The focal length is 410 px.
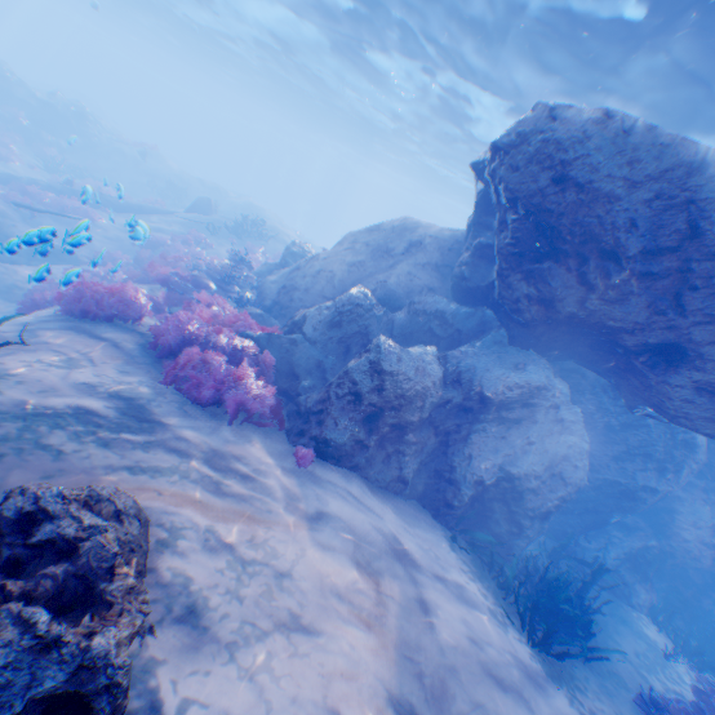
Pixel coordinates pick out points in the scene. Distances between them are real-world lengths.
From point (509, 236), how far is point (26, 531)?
25.0ft

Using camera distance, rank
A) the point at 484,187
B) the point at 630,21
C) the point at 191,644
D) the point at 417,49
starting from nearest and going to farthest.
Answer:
1. the point at 191,644
2. the point at 484,187
3. the point at 630,21
4. the point at 417,49

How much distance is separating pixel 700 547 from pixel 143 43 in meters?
72.9

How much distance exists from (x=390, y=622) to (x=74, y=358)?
594 centimetres

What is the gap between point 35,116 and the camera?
29151 mm

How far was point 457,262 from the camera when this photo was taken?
9.87 metres

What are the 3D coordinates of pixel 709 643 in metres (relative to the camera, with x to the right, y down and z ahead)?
(9.70, 7.89, 10.52)

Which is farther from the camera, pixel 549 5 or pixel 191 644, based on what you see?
pixel 549 5

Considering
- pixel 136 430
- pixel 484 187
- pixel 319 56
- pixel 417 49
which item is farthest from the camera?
pixel 319 56

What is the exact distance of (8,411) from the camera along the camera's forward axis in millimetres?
4850

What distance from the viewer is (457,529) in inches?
323

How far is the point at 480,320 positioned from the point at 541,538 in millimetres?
6262

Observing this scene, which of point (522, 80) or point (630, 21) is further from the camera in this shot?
point (522, 80)

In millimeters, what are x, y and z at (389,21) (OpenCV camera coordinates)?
(1293, -13173, 16876)

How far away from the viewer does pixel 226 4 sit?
81.9 ft

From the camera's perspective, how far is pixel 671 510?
1102 centimetres

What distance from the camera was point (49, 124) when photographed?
98.5ft

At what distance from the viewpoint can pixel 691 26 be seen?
31.4 feet

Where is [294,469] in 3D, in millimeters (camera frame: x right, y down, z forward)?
(-933, 1700, 6215)

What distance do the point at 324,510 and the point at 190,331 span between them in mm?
4107

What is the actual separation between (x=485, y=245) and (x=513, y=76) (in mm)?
11062

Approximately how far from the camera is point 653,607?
411 inches

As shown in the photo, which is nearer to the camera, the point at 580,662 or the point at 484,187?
the point at 580,662
